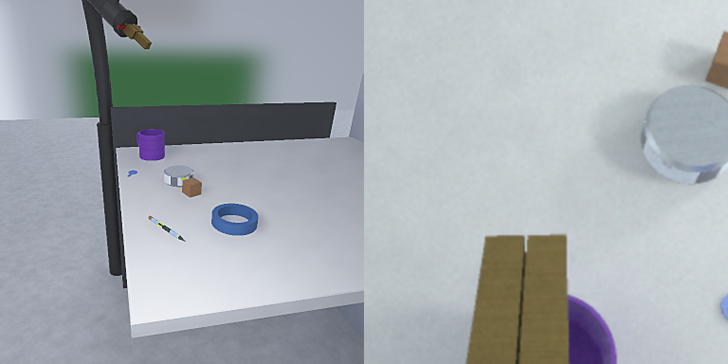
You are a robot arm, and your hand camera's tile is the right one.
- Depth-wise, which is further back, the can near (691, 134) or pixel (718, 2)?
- Pixel (718, 2), it's more distant.
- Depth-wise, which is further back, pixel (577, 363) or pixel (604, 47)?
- Pixel (604, 47), it's more distant.
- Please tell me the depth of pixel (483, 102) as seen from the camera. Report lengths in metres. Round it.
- Somewhere near 0.60 m.
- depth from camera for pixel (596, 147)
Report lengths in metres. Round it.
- It's roughly 0.58 m from the lens.
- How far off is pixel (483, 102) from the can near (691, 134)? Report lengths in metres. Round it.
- About 0.19 m apart.
